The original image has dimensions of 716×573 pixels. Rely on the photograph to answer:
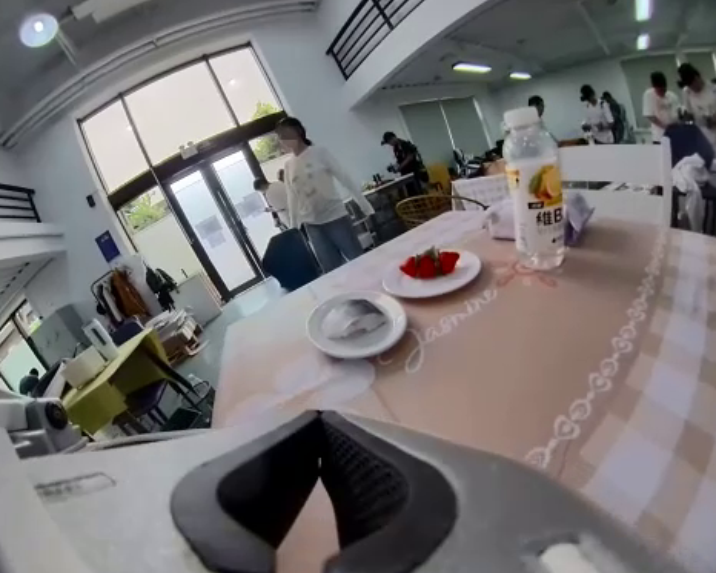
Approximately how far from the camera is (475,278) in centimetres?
31.0

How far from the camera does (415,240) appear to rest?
52.7cm

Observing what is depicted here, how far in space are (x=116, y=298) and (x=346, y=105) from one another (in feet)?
16.95

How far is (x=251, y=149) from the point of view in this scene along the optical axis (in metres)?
3.43

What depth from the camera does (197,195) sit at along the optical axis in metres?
3.18

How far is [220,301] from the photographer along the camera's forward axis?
361.4 centimetres

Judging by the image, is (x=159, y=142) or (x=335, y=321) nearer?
(x=335, y=321)

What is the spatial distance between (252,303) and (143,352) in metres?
2.29

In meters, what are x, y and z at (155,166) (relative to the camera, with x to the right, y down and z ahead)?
(-3.238, -2.039, 2.706)

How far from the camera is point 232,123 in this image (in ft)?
10.34

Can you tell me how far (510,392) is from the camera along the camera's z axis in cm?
15.6

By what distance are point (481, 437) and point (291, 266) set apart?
1547 mm

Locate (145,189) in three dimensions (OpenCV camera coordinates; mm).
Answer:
(-3428, -1654, 2704)

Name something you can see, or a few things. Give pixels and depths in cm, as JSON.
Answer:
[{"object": "plate", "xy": [317, 331], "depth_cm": 31.0}]

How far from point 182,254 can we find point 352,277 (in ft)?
13.33

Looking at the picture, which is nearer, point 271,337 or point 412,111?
point 271,337

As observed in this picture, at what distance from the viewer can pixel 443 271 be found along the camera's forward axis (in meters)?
0.34

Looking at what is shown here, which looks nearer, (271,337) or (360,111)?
(271,337)
